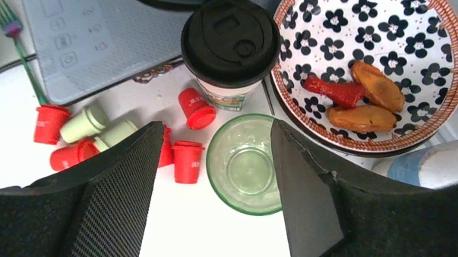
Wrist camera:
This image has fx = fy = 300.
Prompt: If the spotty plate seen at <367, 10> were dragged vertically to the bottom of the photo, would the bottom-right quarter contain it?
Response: Yes.

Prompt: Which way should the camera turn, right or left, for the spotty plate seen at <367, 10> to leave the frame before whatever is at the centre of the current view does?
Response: Left.

